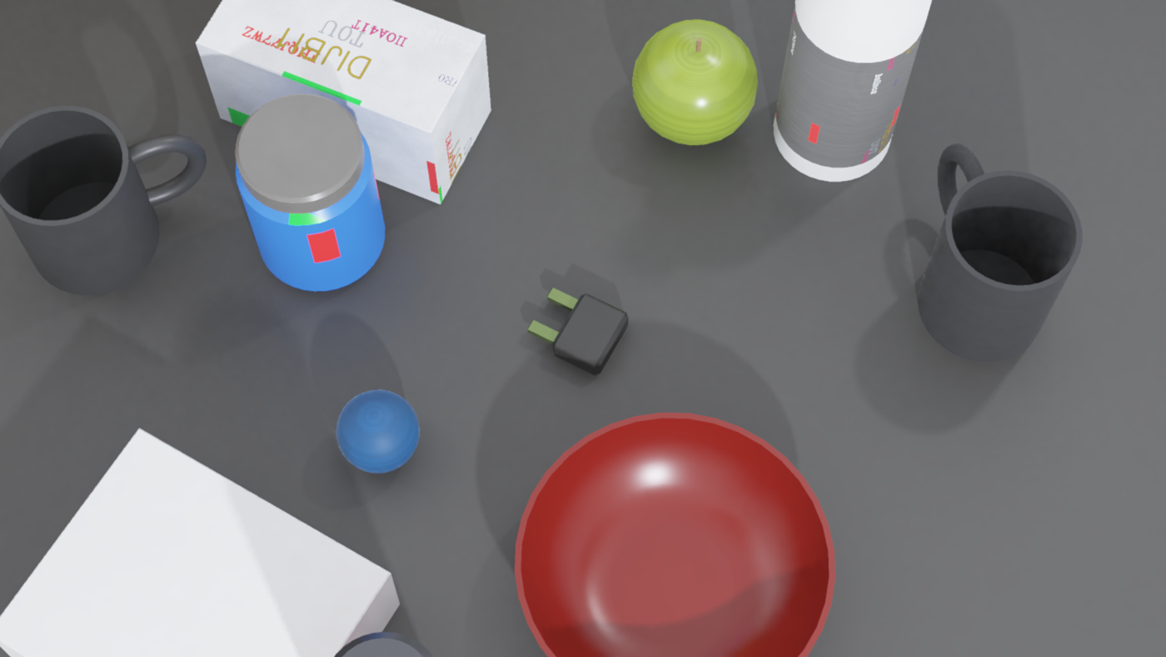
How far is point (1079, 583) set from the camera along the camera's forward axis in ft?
3.134

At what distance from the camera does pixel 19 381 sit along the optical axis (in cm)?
100.2

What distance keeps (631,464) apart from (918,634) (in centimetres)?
16.7

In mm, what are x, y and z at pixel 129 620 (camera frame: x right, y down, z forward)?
(-216, 139, 892)

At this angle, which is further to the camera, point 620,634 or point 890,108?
point 890,108

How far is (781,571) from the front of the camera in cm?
94.4

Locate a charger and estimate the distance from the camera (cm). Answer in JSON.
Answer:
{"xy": [584, 331], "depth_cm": 99.8}

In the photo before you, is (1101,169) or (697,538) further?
(1101,169)

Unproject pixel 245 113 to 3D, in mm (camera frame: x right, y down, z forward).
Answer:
(-189, -120, 1052)

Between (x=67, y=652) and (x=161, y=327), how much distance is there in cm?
20.2

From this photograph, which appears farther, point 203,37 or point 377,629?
point 203,37

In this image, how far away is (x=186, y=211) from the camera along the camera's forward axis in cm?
104.6

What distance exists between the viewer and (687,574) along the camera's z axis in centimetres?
95.2

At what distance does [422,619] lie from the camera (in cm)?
94.6

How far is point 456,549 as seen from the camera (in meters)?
0.962

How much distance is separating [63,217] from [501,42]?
0.268 metres

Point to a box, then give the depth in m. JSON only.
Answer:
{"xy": [362, 68], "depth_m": 0.994}

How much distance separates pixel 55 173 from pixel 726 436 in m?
0.396

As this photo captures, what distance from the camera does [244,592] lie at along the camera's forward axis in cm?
89.8
